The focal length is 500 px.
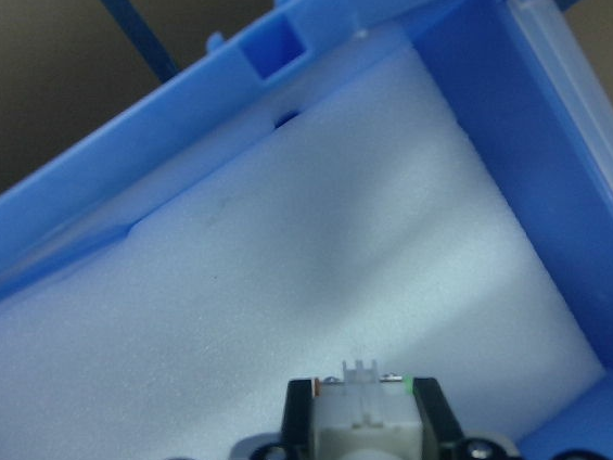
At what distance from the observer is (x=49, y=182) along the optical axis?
0.09m

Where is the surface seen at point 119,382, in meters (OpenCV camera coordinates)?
(-0.084, 0.069, 0.231)

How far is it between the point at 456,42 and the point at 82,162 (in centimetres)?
15.1

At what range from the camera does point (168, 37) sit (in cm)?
22.5

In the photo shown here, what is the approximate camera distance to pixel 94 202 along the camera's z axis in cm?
9.8

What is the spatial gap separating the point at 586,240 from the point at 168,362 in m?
0.19

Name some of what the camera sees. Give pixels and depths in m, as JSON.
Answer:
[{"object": "button", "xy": [362, 420], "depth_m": 0.133}, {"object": "blue bin", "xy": [539, 148], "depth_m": 0.184}]

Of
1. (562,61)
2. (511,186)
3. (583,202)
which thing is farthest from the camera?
(511,186)

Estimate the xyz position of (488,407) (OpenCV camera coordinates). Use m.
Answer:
(0.089, 0.086, 0.242)

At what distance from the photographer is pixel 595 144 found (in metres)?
0.16

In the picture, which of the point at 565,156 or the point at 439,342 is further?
the point at 439,342

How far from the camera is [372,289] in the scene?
0.762 feet

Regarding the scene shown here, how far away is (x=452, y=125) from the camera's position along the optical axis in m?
0.22

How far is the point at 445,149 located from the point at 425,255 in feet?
0.16

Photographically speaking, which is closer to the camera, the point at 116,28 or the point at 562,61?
the point at 562,61

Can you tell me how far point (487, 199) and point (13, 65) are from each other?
0.22 m

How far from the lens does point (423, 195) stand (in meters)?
0.23

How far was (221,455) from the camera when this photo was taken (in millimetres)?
238
